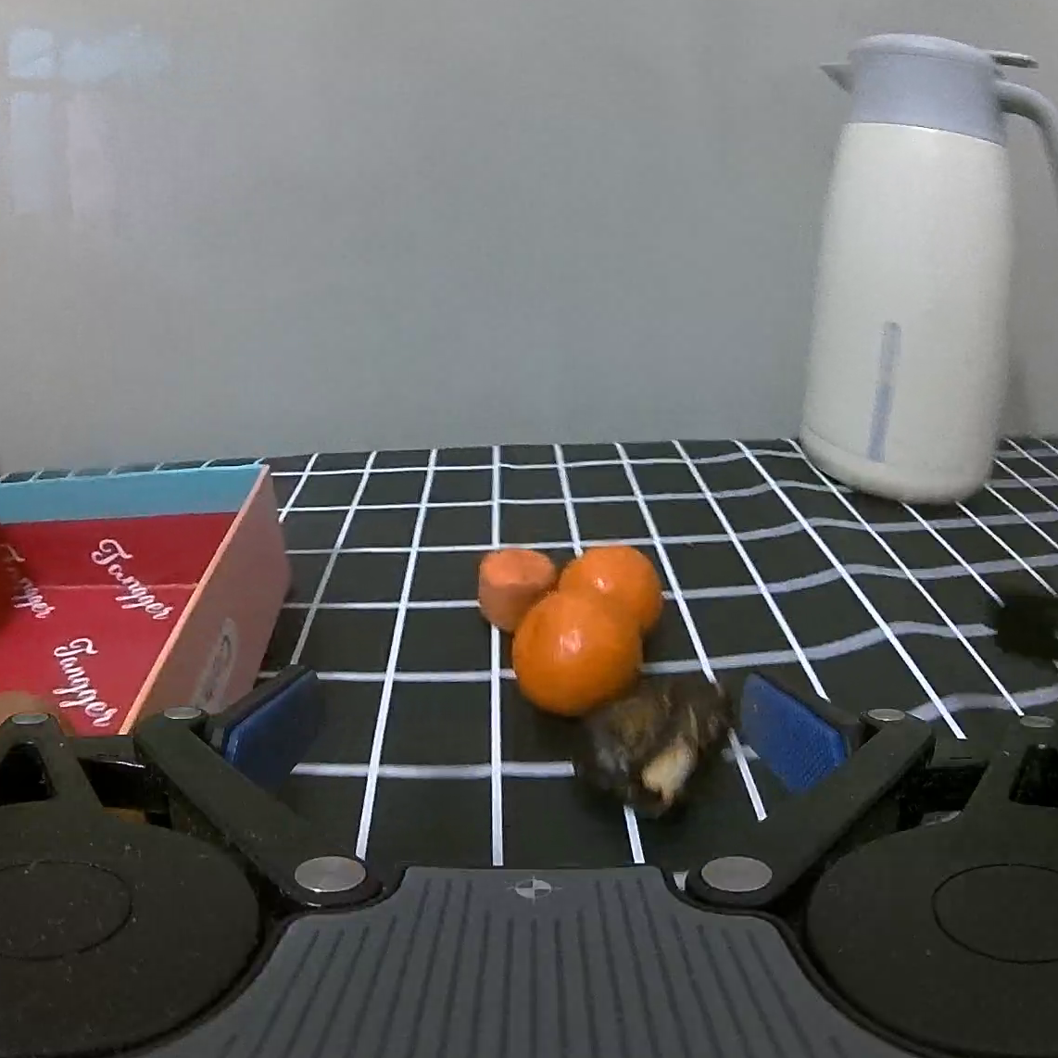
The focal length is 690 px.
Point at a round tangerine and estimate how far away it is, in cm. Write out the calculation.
Position in the image: (578, 651)
Opposite edges: (517, 679), (630, 621)
Size in pixels = sqrt((630 - 517)**2 + (679 - 621)**2) = 127 px
Physical size ~ 4.1 cm
Depth = focal length * physical size / size in pixels = 690 * 4.1 / 127 = 22.3 cm
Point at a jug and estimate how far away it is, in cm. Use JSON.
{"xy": [907, 362], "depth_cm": 32.3}
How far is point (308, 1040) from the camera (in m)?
0.04
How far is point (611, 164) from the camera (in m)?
0.40
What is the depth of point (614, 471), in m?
0.41
